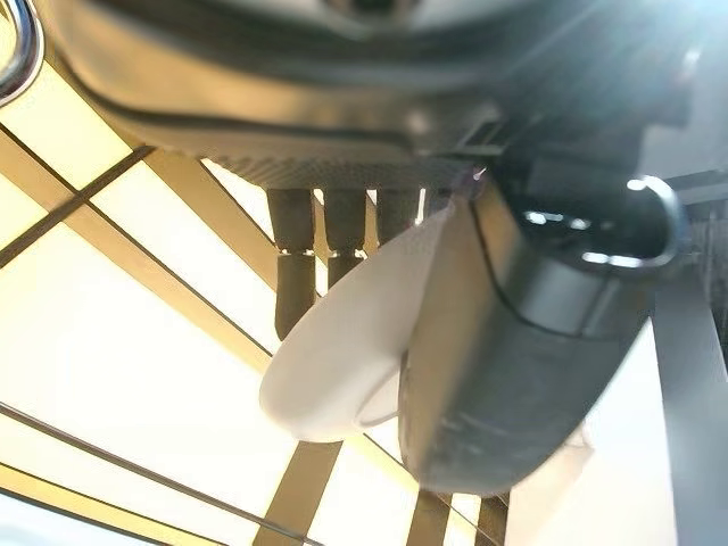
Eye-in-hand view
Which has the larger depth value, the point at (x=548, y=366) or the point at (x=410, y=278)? point at (x=410, y=278)
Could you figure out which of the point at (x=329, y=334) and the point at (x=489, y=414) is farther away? point at (x=329, y=334)
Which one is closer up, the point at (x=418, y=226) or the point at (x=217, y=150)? point at (x=217, y=150)
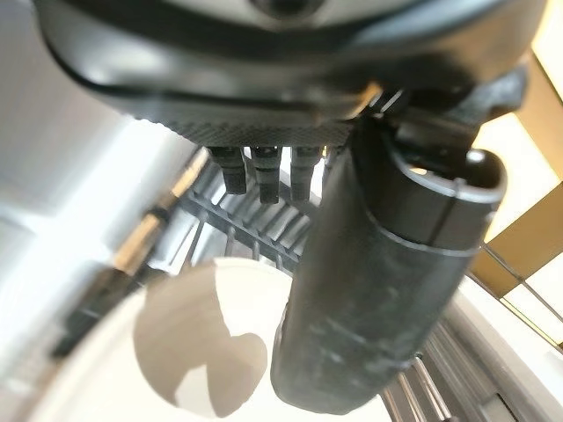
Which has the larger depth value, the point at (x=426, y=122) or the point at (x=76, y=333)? point at (x=76, y=333)
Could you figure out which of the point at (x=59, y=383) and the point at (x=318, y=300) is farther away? point at (x=59, y=383)
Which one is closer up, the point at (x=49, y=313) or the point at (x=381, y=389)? point at (x=381, y=389)
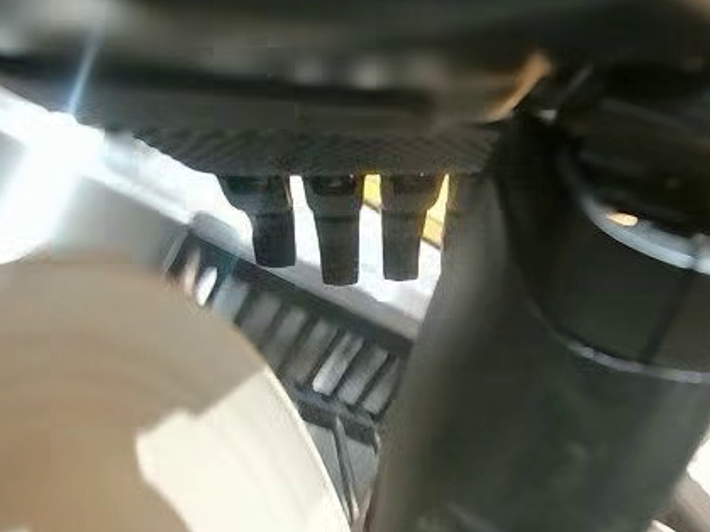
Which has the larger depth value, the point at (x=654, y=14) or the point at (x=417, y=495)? point at (x=417, y=495)
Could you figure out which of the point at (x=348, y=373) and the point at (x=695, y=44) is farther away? point at (x=348, y=373)
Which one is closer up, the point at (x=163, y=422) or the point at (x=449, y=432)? point at (x=449, y=432)
